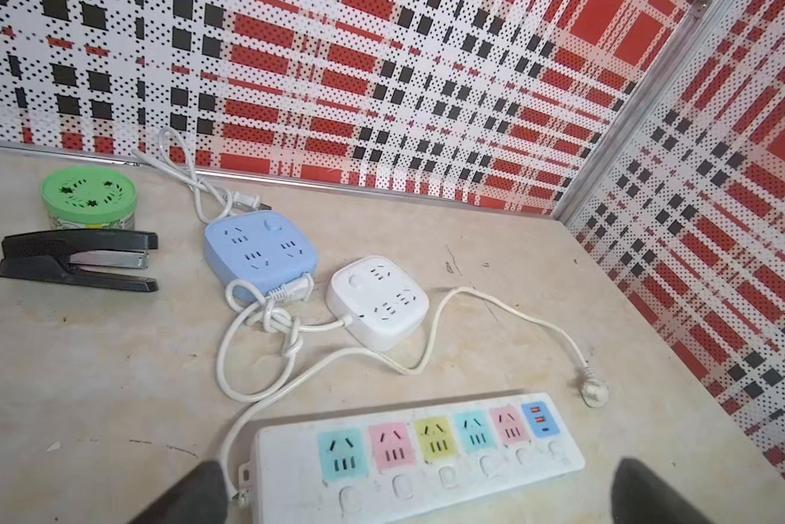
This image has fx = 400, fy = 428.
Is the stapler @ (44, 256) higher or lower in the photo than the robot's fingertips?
higher
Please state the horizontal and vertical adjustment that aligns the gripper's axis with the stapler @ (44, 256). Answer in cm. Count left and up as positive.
+29.6, -5.2
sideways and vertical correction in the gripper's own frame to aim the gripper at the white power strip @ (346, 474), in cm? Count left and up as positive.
+5.1, -17.7
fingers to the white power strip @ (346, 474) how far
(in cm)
22.8
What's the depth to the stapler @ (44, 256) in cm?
31.6
